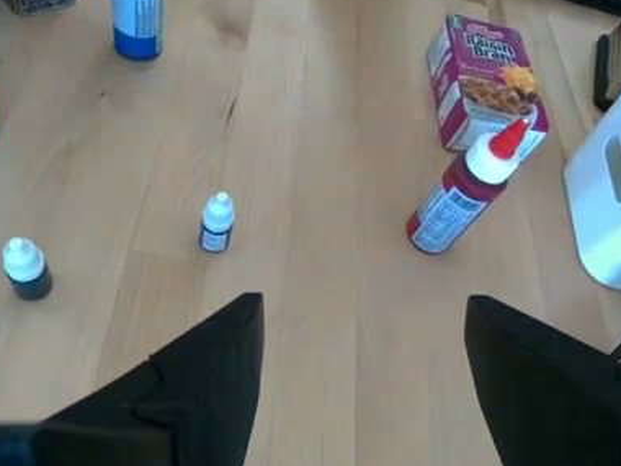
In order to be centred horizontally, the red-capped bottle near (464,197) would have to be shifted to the left.
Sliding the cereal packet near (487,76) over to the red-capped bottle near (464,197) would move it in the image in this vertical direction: down.
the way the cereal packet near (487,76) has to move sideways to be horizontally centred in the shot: left.
